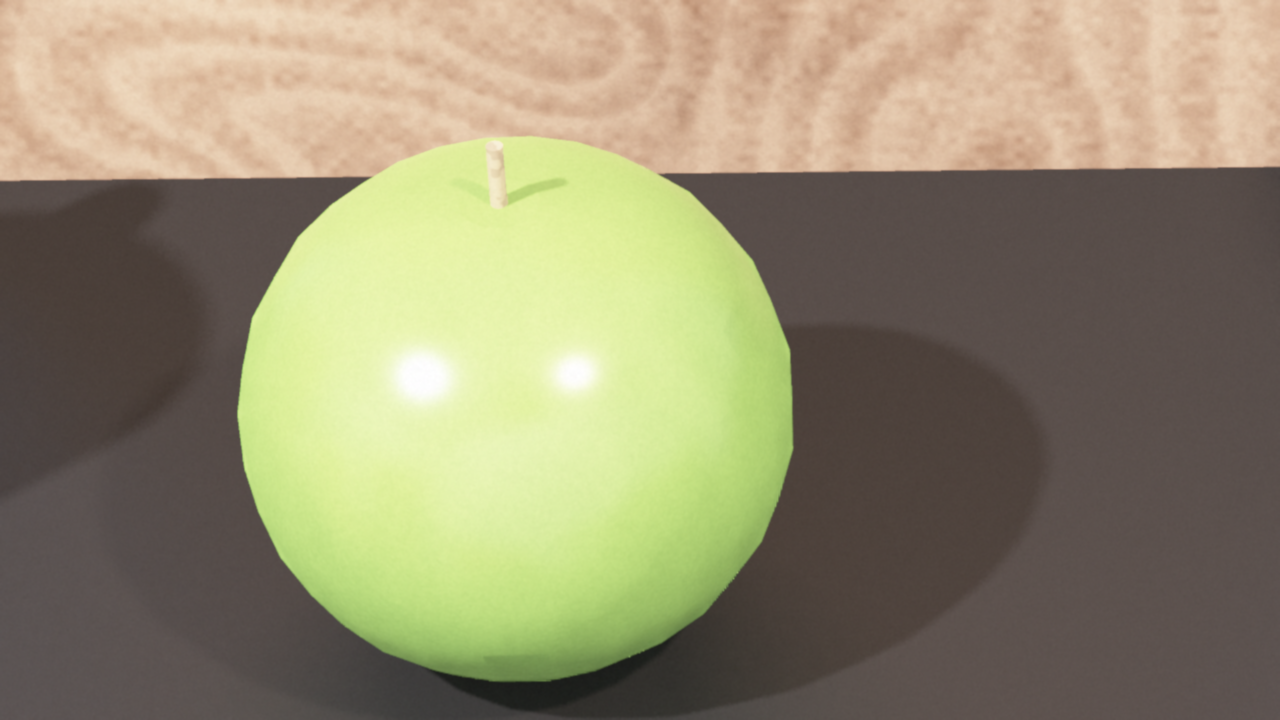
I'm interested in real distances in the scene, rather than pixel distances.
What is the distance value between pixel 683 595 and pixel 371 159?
6.06 inches

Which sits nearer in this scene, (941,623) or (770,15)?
(941,623)

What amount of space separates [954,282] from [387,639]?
0.139 m

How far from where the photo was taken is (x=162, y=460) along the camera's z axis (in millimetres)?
863

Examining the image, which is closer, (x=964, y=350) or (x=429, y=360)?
(x=429, y=360)

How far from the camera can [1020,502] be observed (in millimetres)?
843

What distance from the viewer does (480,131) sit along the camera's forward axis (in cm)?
91.3

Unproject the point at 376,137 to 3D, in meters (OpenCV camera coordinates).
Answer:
(-0.044, -0.037, 0.914)

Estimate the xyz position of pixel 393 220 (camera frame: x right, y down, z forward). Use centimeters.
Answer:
(-3.5, -2.0, 78.6)

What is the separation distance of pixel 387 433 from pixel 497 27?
14.4 centimetres

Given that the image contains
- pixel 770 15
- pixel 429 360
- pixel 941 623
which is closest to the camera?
pixel 429 360

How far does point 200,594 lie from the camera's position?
837mm

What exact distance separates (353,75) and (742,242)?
0.070m

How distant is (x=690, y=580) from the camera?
2.583 ft

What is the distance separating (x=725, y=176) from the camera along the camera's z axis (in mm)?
914

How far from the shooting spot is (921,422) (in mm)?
860

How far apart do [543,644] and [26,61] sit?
0.177 m

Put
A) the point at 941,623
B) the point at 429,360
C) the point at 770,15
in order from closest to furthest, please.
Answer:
the point at 429,360 → the point at 941,623 → the point at 770,15

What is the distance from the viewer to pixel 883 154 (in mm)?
911

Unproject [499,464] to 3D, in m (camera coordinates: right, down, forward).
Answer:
(-0.020, 0.015, 0.768)

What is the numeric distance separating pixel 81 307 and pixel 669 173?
0.331 ft

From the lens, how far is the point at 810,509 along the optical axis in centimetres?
84.5
